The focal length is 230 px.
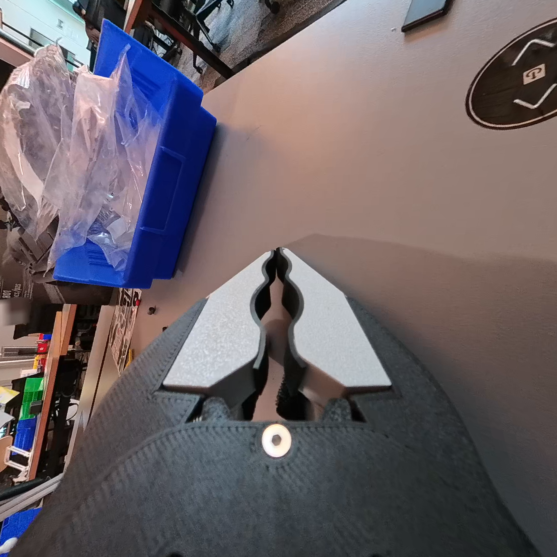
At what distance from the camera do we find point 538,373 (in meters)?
0.068

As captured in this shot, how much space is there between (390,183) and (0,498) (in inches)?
25.36

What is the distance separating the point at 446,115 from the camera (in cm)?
9.5

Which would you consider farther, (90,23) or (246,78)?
(90,23)

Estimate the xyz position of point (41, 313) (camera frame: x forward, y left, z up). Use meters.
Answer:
(2.815, 2.850, -0.421)

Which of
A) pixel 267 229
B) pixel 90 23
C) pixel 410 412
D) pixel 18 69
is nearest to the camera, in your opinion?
pixel 410 412

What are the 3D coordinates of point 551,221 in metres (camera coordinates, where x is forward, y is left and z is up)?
(0.071, -0.082, 0.017)

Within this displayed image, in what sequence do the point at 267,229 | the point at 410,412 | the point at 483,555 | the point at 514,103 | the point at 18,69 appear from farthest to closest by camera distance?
the point at 18,69
the point at 267,229
the point at 514,103
the point at 410,412
the point at 483,555

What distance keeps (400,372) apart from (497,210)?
0.214 ft

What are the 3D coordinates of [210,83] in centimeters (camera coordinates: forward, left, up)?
(231.5, 67.4, 193.0)

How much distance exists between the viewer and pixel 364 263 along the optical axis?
111 mm

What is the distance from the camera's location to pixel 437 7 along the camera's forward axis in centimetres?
10.0

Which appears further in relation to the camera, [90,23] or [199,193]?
[90,23]

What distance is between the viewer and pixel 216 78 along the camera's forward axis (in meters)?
2.217

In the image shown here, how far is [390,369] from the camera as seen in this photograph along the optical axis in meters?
0.068

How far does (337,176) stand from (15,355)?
14.544ft

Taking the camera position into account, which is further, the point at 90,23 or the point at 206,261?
the point at 90,23

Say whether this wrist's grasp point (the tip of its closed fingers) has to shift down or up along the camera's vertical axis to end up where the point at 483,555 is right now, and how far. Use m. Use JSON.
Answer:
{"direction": "down", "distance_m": 0.058}

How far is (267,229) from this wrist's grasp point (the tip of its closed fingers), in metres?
0.025

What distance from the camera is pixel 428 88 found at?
10.1 cm

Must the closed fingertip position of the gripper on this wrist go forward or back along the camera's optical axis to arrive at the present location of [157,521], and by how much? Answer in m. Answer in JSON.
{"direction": "back", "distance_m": 0.112}

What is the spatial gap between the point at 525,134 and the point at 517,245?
3.8 centimetres

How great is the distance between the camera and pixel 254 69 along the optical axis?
0.696 feet

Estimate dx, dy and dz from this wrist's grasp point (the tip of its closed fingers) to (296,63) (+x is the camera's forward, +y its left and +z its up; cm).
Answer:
(1.8, -1.3, 14.0)

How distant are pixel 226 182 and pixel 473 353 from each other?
216mm

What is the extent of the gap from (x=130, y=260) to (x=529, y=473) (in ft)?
0.928

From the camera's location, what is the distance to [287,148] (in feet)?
0.536
